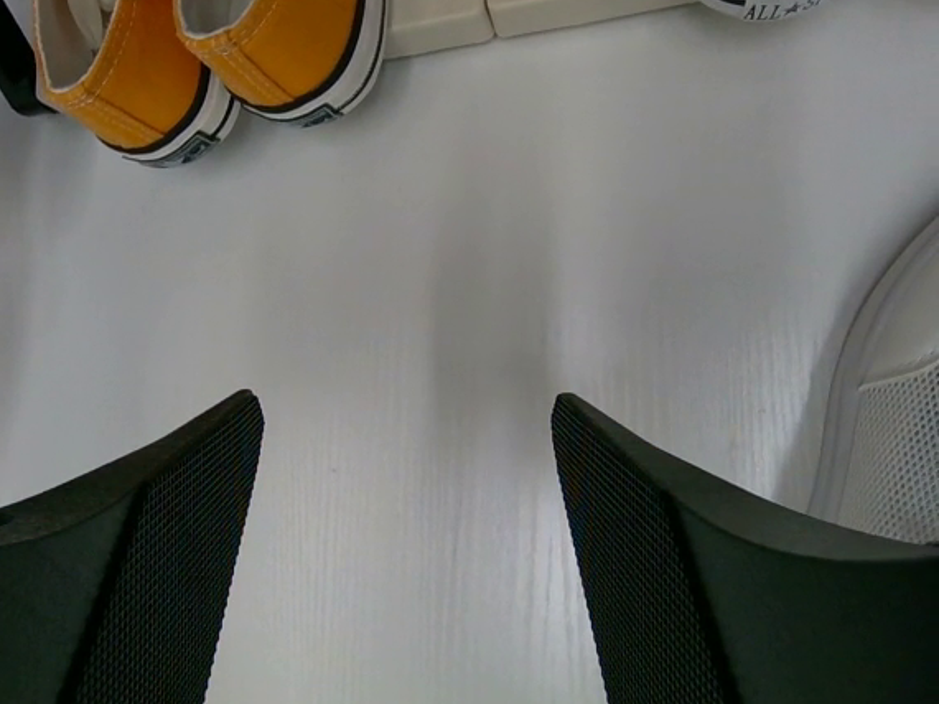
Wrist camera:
To touch the white sneaker near (878,470) and then the orange canvas sneaker near (282,14), should the gripper travel to the left or right?
Answer: left
On a round trip from its current spot to the white sneaker near (878,470) and back, does the gripper's return leg head left in the camera view?
Answer: yes
If the image gets a direction arrow showing which way the orange canvas sneaker near (282,14) must move to reach the gripper, does it point left or right?
Answer: right
